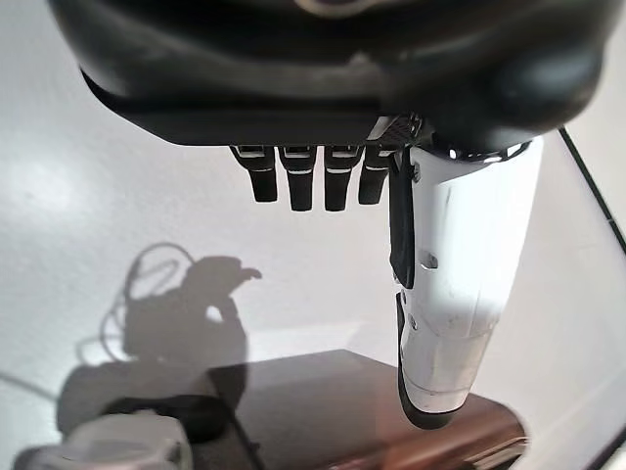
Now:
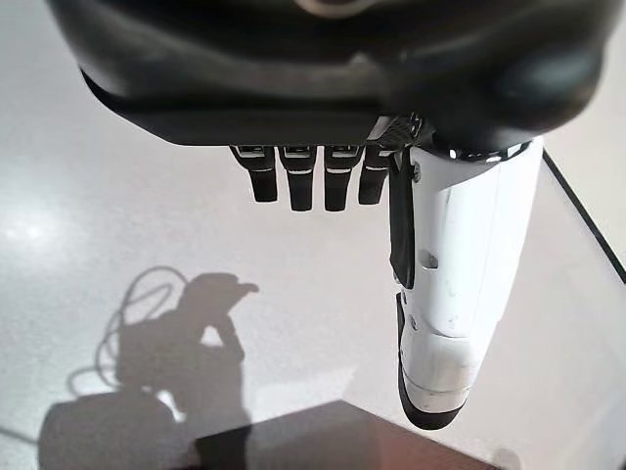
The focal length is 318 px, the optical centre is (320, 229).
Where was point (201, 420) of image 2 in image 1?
[213, 354]
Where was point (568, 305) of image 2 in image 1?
[570, 287]
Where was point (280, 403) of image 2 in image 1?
[287, 347]
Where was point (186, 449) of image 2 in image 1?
[199, 379]
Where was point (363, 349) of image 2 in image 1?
[367, 306]
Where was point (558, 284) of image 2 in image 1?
[561, 265]
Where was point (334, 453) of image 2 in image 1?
[334, 396]
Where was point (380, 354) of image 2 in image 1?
[382, 313]
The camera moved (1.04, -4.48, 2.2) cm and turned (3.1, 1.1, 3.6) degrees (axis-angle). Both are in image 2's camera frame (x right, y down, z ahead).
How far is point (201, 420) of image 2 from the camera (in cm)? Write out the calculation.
Match in image 1: (213, 354)
Lens distortion: small
Corrected for the turn = (213, 354) rotated by (-3.1, -1.1, -3.6) degrees = (212, 382)
Parallax in y = 382 - 420 = -38 px
Pixels from centre = 382 - 229 = 153 px
Depth = (focal length · move down - pixels from centre · move ahead) / parallax = (318 · (-4.48) - 153 · 2.2) / (-38) = (-1424.64 - 336.6) / (-38) = -1761.24 / (-38) = 46.3 cm
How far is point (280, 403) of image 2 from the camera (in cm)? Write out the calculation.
Match in image 1: (287, 347)
Lens distortion: small
Corrected for the turn = (287, 347) rotated by (-3.1, -1.1, -3.6) degrees = (288, 369)
Parallax in y = 369 - 403 = -34 px
Pixels from centre = 369 - 229 = 140 px
Depth = (focal length · move down - pixels from centre · move ahead) / parallax = (318 · (-4.48) - 140 · 2.2) / (-34) = (-1424.64 - 308) / (-34) = -1732.64 / (-34) = 51.0 cm
